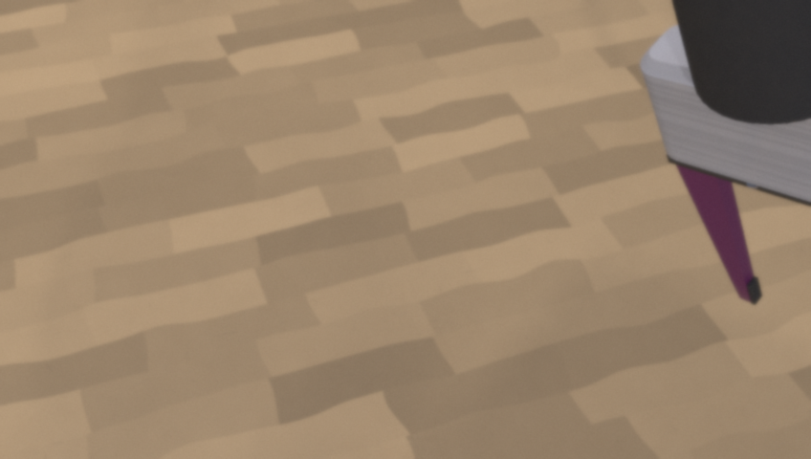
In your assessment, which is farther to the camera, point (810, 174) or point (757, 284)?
point (757, 284)

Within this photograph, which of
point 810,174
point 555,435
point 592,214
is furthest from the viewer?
point 592,214

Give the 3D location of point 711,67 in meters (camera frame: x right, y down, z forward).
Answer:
(0.105, -0.056, 0.358)

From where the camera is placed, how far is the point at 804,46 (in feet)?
1.101

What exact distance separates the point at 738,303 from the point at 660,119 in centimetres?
28.4

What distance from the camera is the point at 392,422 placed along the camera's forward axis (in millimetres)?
607

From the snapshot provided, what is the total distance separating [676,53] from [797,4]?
8.8 cm

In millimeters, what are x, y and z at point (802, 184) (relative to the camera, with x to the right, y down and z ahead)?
(152, -17, 399)

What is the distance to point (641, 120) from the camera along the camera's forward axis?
2.698 feet

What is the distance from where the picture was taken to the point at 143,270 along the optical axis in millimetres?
699

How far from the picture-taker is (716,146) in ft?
1.375

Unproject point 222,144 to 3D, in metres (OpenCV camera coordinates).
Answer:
(-0.141, -0.065, 0.799)

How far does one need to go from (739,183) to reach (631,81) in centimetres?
44.1

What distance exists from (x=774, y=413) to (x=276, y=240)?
1.114 ft

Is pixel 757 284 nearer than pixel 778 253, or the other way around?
pixel 757 284

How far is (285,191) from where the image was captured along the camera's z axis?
758 millimetres

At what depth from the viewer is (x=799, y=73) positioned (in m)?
0.343

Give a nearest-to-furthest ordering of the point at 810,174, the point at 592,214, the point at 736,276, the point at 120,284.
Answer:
the point at 810,174 < the point at 736,276 < the point at 120,284 < the point at 592,214

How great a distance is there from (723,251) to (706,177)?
0.174 feet

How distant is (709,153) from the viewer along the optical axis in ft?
1.397

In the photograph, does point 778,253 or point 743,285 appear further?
point 778,253

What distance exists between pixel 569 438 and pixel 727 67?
0.303m

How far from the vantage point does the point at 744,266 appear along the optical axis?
1.637 feet
